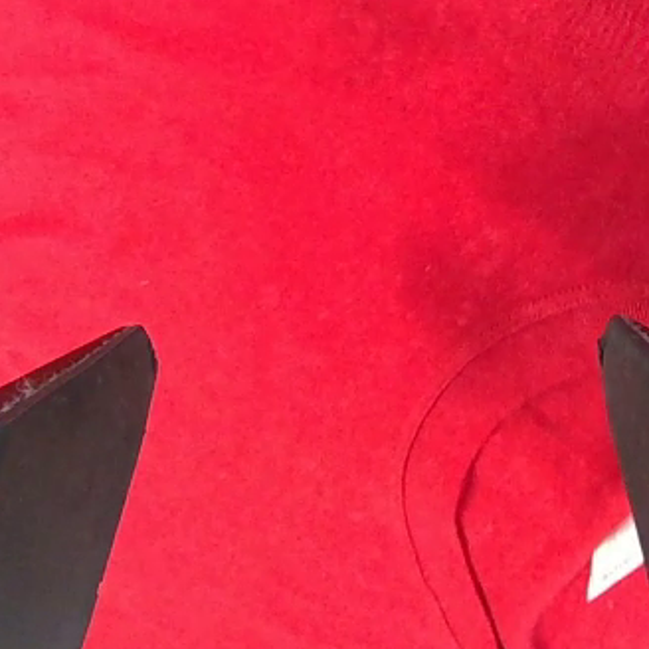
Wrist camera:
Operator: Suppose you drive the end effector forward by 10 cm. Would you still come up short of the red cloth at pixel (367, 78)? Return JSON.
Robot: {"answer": false}
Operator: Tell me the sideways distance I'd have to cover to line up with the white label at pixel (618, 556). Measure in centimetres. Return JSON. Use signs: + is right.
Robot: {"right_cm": 7.0}
